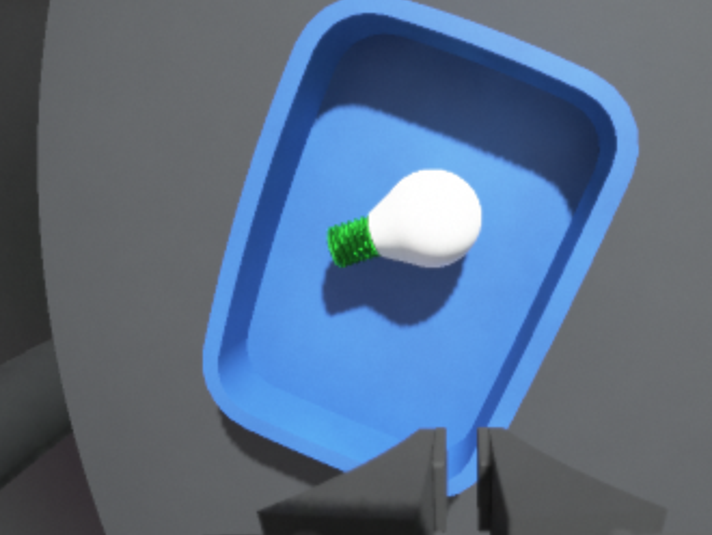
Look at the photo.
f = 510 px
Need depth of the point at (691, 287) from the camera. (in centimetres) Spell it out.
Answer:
fifteen centimetres
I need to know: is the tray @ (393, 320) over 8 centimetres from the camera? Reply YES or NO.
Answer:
YES
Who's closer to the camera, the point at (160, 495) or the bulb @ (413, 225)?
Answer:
the bulb @ (413, 225)
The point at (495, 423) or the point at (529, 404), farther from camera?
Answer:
the point at (529, 404)
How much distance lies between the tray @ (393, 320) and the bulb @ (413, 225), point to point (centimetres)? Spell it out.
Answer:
five centimetres
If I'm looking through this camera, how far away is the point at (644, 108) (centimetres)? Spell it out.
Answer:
fourteen centimetres
